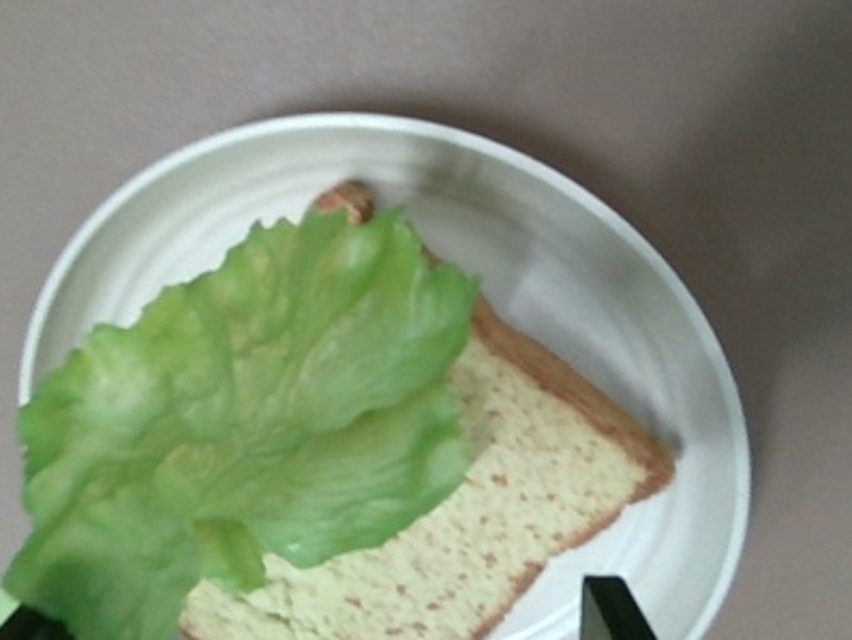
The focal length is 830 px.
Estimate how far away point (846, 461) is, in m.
0.224
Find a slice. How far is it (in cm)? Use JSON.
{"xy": [341, 632], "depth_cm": 24.7}
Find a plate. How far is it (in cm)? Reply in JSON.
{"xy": [570, 272], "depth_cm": 21.2}
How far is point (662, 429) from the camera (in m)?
0.218
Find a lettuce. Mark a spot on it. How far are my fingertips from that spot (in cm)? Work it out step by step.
Where the fingertips would meet: at (346, 594), depth ≈ 16.4 cm
Lettuce: at (275, 412), depth ≈ 14.2 cm
Forward = object depth - fingertip depth = 14.2 - 16.4 = -2.2 cm
Right of the fingertips ≈ -1.1 cm
Down from the fingertips ≈ -3.9 cm
Straight-line distance = sqrt(forward^2 + right^2 + down^2) = sqrt((-2.2)^2 + (-1.1)^2 + (-3.9)^2) = 4.6 cm
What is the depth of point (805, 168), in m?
0.202
